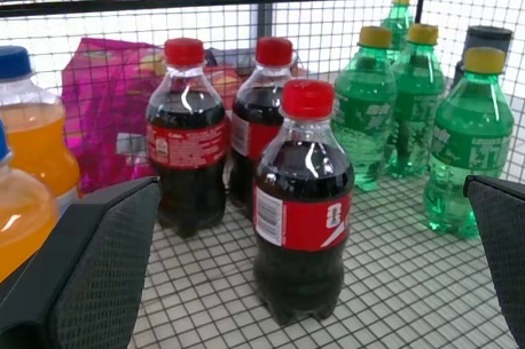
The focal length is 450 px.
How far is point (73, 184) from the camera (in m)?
0.323
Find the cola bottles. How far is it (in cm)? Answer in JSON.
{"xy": [302, 197], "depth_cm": 25.6}
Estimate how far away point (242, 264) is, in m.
0.343
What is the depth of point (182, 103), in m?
0.329
